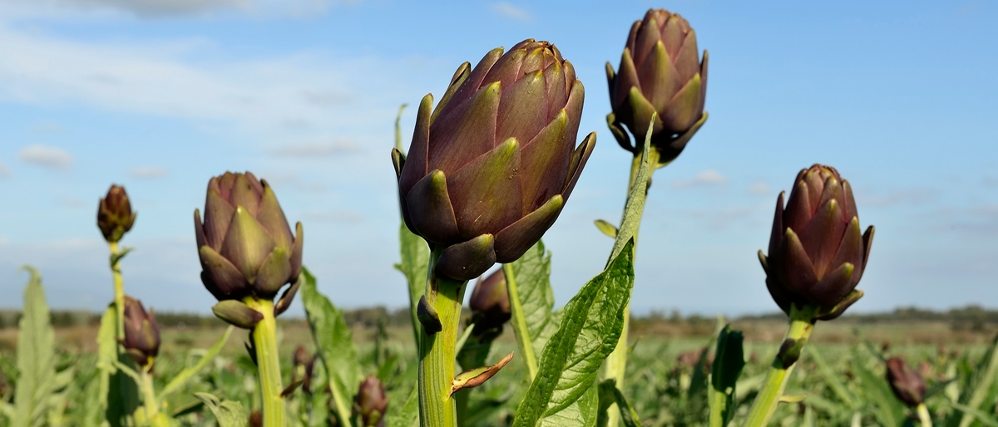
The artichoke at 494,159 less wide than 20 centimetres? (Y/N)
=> Y
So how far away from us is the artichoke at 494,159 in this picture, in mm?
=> It's about 501 millimetres away.
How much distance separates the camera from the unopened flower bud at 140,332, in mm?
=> I'd estimate 918 millimetres.
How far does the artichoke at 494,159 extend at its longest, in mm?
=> Probably 111 millimetres.
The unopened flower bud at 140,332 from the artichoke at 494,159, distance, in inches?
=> Roughly 20.3 inches in a straight line.
